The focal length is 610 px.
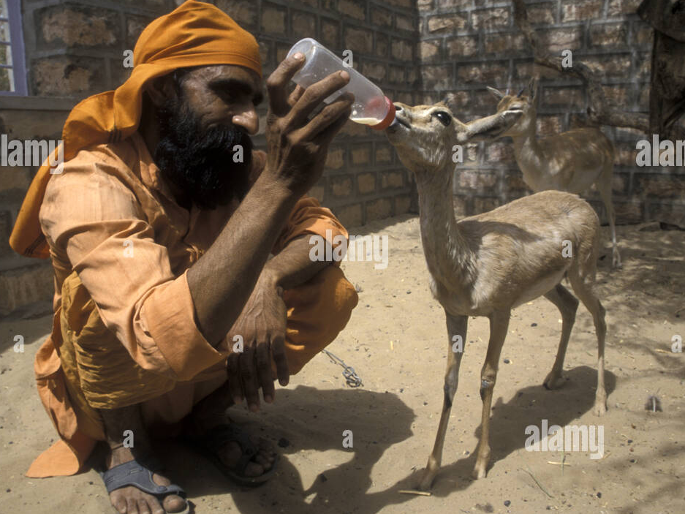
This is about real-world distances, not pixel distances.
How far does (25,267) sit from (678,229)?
23.6 feet

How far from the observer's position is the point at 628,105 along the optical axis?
7.67 metres

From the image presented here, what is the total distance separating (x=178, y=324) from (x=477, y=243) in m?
1.68

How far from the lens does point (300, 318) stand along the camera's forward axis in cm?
252

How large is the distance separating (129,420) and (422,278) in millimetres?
3618

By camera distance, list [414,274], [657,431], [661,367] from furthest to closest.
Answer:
[414,274] > [661,367] > [657,431]

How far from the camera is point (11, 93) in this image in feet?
14.7

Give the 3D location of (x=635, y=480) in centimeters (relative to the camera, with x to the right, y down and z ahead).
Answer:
(130, 99, 263)

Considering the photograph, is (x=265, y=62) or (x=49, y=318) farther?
(x=265, y=62)

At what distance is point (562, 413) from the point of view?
3.33m

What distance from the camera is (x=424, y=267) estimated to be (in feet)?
19.4

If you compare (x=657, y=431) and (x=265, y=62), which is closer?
(x=657, y=431)

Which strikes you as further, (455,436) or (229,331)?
(455,436)

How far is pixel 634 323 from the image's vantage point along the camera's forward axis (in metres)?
4.57

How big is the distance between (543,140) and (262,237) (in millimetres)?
5906

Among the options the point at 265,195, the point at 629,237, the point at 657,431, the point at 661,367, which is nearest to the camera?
the point at 265,195

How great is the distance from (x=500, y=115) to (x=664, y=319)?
282cm

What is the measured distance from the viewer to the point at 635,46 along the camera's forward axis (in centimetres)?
758

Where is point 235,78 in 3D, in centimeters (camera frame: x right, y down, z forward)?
(-41, -68, 237)

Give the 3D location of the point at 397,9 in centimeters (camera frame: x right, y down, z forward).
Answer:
(77, -345, 862)

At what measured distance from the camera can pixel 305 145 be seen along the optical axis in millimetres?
1699

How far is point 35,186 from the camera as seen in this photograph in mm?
2256

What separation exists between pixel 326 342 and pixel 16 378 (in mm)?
2034
